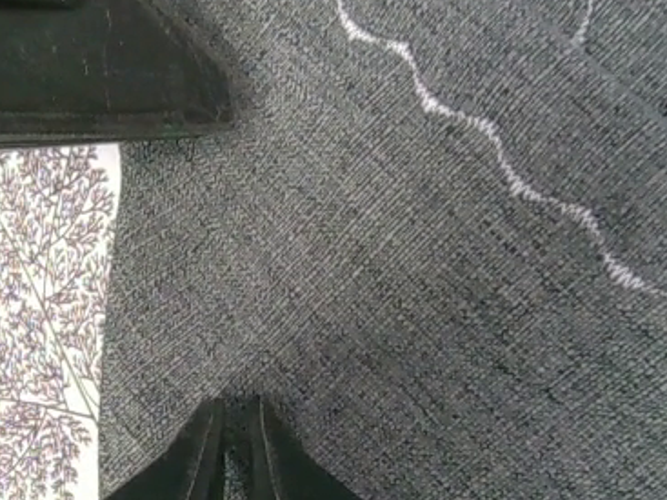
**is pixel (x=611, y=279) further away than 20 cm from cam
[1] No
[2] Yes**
[1] No

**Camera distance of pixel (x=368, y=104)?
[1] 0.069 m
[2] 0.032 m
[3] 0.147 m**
[3] 0.147 m

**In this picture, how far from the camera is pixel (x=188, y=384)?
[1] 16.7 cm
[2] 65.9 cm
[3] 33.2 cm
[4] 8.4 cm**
[1] 16.7 cm

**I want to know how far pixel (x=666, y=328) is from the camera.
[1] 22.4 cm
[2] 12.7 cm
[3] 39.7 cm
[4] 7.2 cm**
[2] 12.7 cm

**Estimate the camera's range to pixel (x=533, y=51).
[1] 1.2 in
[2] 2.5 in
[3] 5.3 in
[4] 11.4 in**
[3] 5.3 in

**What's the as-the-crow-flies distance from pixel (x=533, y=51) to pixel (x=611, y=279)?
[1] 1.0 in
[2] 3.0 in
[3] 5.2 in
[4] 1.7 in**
[4] 1.7 in

